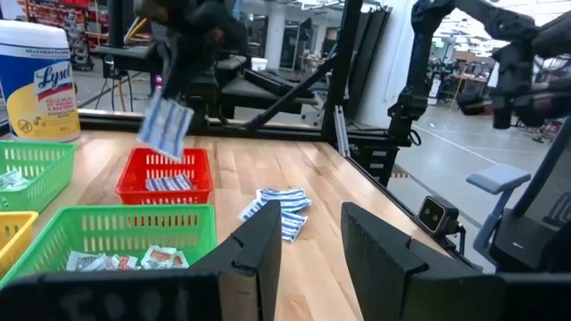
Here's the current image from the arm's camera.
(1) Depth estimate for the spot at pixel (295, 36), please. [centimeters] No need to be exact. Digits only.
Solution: 348
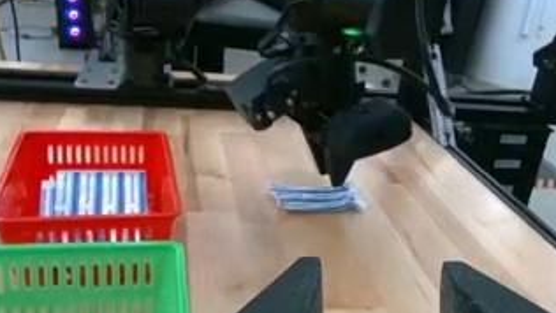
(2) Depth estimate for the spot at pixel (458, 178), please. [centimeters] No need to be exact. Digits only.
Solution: 60
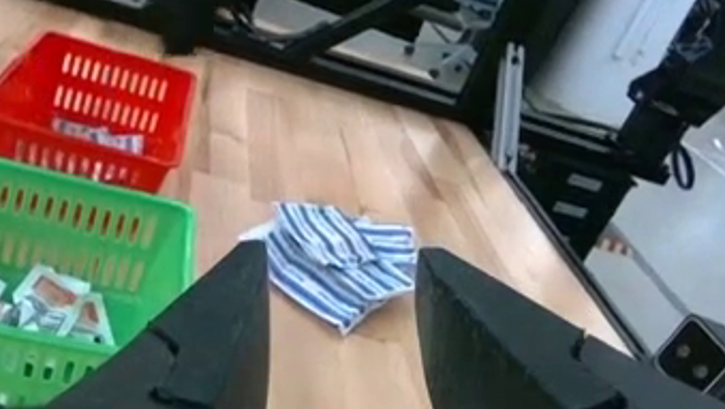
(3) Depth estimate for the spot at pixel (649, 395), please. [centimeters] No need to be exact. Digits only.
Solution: 7
